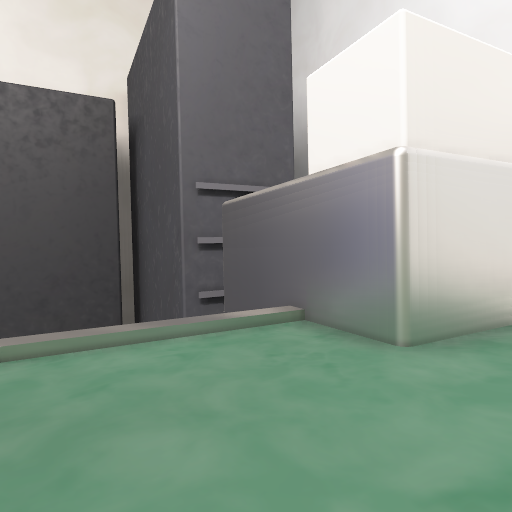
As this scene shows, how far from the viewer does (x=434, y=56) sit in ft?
1.358

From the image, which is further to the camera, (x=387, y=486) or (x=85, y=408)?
(x=85, y=408)

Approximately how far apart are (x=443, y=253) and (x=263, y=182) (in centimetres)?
104.5

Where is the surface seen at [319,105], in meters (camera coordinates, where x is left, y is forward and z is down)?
(-0.092, 0.519, -0.218)

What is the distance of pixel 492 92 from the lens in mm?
468

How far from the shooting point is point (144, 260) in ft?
5.676

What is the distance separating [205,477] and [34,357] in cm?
21.4

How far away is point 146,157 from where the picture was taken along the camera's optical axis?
1.611m

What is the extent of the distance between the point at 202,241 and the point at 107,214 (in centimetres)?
75.8

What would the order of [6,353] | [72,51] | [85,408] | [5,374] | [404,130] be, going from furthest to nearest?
[72,51] → [404,130] → [6,353] → [5,374] → [85,408]

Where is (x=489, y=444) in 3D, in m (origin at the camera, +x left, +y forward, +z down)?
(-0.093, 0.144, 0.075)

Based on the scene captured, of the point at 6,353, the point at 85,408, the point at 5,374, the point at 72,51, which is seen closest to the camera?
the point at 85,408

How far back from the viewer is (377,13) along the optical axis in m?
1.627

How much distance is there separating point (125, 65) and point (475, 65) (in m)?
2.157

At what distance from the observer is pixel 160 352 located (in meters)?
0.284

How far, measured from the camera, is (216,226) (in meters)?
1.219

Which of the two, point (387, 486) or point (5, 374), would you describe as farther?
point (5, 374)

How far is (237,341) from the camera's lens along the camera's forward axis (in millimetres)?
312

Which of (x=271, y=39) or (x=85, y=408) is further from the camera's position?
(x=271, y=39)

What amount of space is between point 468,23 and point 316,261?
55.02 inches

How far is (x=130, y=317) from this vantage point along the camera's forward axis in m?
2.143

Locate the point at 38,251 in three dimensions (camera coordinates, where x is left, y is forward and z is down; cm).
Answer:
(95.4, 157.4, -2.0)

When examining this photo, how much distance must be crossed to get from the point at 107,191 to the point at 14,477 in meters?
1.733
